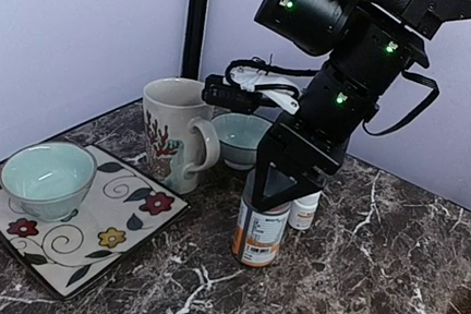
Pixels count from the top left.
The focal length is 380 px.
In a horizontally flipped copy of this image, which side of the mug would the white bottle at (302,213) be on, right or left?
left
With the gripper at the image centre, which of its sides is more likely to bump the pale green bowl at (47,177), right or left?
left
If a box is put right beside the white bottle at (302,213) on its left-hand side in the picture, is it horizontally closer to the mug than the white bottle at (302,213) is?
yes
